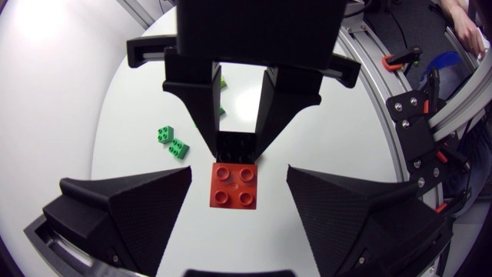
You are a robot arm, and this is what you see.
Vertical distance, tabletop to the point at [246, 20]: 25.7 cm
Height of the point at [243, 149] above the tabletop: 14.6 cm
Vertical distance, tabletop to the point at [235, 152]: 14.9 cm
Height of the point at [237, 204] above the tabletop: 16.8 cm
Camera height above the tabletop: 27.7 cm
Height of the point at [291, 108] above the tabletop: 17.9 cm
